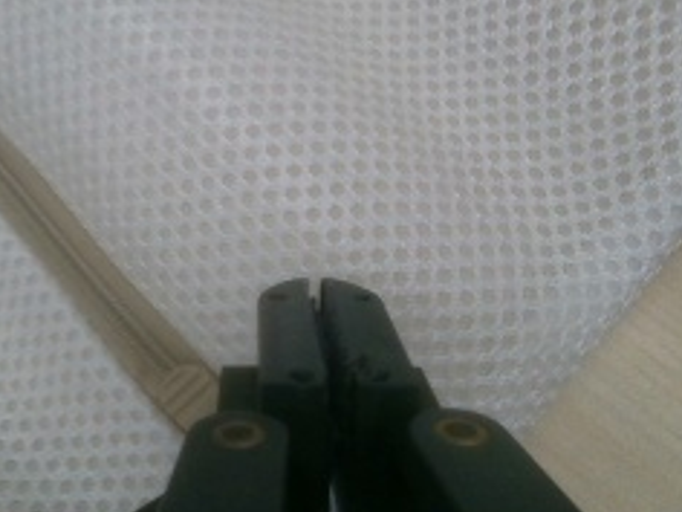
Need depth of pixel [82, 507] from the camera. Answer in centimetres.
Around 9.3 centimetres

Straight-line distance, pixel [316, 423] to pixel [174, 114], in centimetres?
Around 8.0 centimetres

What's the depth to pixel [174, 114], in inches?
Around 5.1 inches

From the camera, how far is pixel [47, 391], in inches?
Around 4.0 inches

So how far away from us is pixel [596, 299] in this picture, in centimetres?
Around 12.4 centimetres

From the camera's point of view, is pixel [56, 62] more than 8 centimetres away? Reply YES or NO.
YES

